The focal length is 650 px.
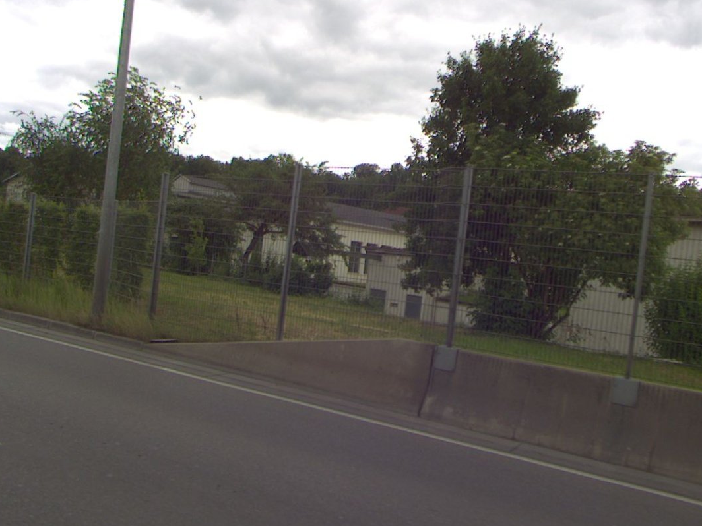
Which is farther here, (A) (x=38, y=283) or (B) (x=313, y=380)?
(A) (x=38, y=283)

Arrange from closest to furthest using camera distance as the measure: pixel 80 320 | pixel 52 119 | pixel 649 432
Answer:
pixel 649 432, pixel 80 320, pixel 52 119

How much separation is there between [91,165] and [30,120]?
4.61m

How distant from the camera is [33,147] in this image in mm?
42195

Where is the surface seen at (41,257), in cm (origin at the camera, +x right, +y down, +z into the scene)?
(-725, -12, 1541)

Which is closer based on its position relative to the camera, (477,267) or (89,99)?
(477,267)

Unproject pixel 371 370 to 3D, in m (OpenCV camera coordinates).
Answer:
(0.26, 1.28, 7.99)

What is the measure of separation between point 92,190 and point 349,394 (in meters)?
41.8

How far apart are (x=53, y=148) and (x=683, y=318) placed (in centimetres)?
3945

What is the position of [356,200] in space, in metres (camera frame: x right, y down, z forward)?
(0.07, -0.79, 8.55)

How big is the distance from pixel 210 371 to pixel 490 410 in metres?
3.85

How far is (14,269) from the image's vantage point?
15817 mm

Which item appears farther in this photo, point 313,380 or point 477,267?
point 477,267

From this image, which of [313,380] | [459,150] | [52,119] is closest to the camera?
[313,380]

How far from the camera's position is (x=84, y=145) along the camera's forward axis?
41.4 meters

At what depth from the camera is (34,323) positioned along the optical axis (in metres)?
10.9

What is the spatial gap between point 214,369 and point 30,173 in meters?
39.3

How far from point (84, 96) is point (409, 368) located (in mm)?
40923

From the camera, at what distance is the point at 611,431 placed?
257 inches

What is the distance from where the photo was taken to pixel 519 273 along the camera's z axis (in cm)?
1519

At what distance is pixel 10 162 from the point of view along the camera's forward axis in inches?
1655

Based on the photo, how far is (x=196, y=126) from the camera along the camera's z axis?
153ft

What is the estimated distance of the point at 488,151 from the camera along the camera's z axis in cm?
1482
